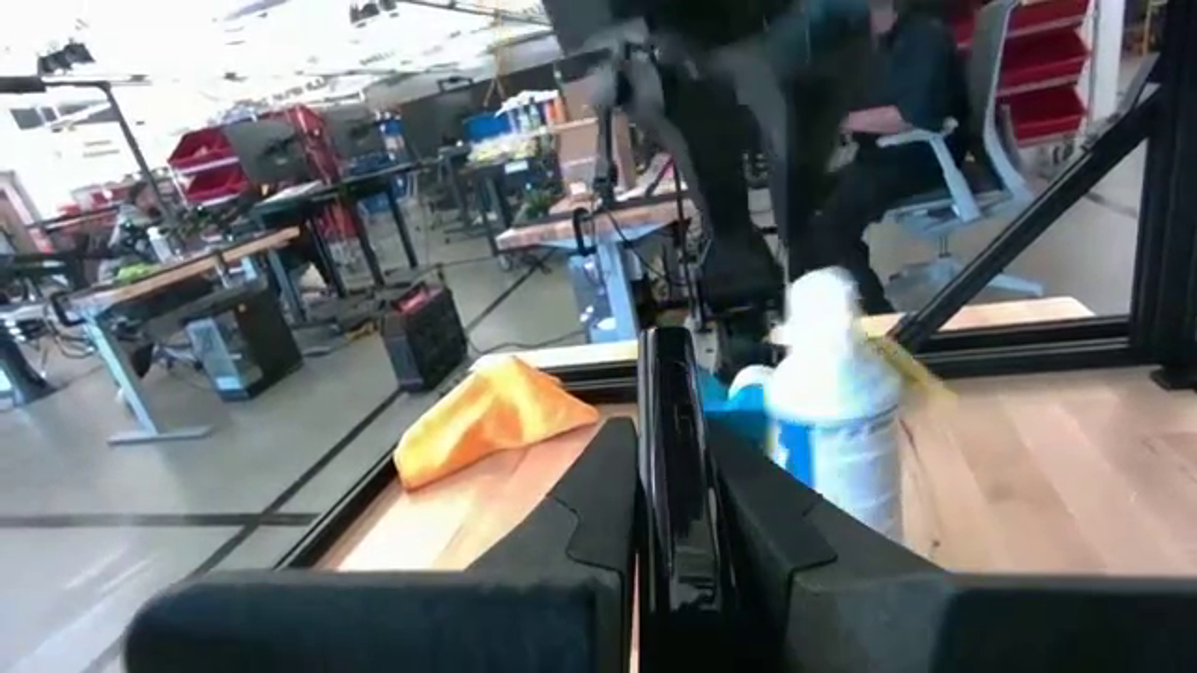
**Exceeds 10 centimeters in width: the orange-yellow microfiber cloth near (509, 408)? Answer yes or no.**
No

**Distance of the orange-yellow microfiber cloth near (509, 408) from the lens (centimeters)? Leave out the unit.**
65.8

